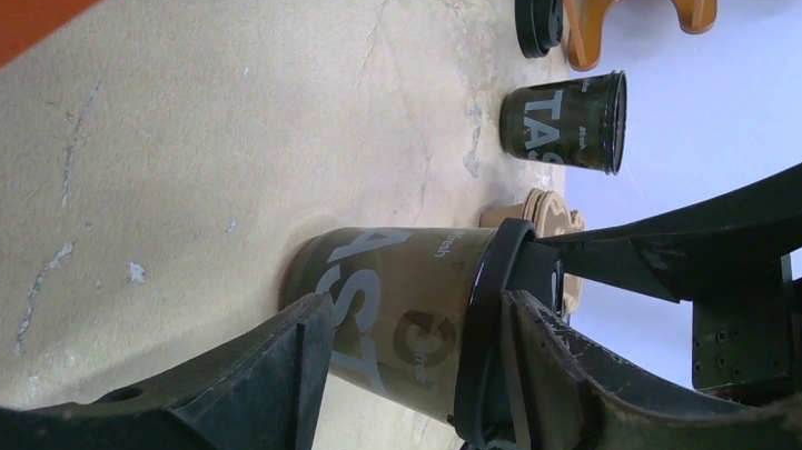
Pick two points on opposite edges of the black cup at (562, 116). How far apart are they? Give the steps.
Physical size ≈ 6.9 cm
Endpoints: (562, 81), (562, 163)
Size in the image = 163 − 81 = 82 px
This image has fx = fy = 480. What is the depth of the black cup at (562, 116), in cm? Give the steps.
Distance = focal length × physical size ÷ size in the image = 480 × 6.9 ÷ 82 = 40.4 cm
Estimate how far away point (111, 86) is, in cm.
13.7
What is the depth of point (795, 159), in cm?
60.6
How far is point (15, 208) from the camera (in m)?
0.12
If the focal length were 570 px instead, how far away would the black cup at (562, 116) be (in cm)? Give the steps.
Distance = focal length × physical size ÷ size in the image = 570 × 6.9 ÷ 82 = 48.0 cm
